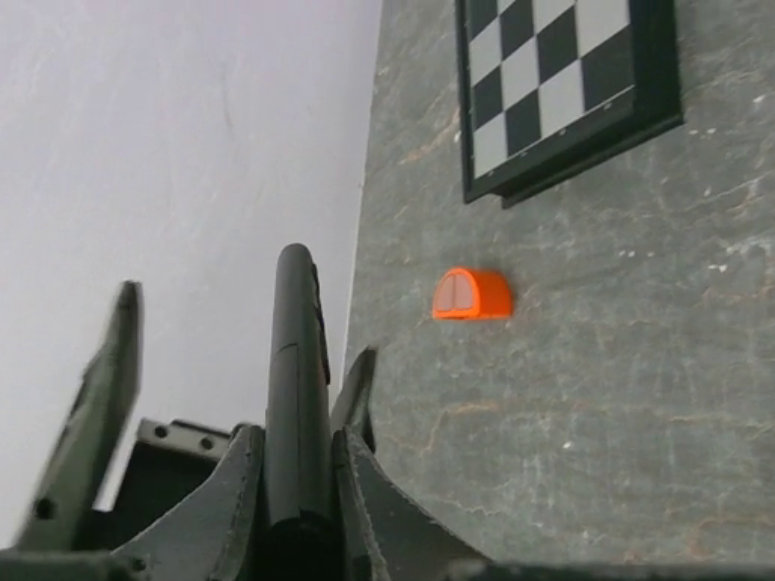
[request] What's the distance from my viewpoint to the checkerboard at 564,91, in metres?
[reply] Roughly 0.397 metres.
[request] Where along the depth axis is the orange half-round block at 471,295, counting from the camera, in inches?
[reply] Close to 19.4 inches.
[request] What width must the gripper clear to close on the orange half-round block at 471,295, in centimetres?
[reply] It measures about 3.9 centimetres.
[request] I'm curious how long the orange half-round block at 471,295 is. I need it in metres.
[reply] Approximately 0.062 metres.
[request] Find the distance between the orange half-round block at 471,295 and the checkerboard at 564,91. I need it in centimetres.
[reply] roughly 15.3 centimetres
